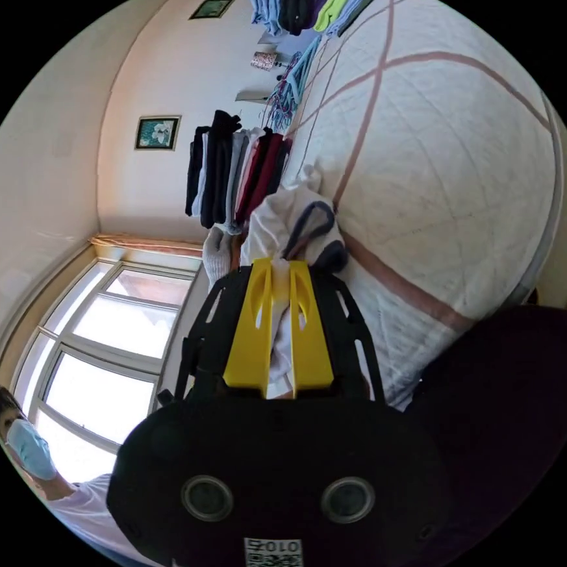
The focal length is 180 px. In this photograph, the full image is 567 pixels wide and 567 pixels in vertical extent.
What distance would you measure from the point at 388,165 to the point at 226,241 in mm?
735

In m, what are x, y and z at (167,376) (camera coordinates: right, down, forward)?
(-0.847, 0.679, 1.072)

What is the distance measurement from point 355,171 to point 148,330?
6.775ft

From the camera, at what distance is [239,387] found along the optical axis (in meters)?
0.059

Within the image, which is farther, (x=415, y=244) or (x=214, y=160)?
(x=214, y=160)

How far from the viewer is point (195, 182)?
0.498 m

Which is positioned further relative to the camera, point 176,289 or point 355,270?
point 176,289

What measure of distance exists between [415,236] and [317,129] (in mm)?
281

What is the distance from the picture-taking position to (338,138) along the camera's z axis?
174mm

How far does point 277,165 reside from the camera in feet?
1.630

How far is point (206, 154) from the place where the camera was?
430 millimetres

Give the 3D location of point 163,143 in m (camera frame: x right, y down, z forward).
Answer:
(-1.387, -1.636, 1.463)

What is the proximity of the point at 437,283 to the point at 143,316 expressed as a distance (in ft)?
7.370

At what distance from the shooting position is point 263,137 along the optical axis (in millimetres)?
437

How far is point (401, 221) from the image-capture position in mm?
104

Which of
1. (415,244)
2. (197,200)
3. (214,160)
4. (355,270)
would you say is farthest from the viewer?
(197,200)

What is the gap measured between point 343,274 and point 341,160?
0.128 meters

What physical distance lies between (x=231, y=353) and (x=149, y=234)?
2.819 m

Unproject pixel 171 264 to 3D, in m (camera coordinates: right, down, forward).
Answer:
(-1.567, -0.266, 2.266)

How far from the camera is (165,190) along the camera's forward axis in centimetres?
181.0

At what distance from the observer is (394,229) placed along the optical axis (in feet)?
0.358

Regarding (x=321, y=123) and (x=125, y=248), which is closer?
(x=321, y=123)

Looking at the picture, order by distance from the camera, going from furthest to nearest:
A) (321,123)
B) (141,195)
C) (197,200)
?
1. (141,195)
2. (197,200)
3. (321,123)
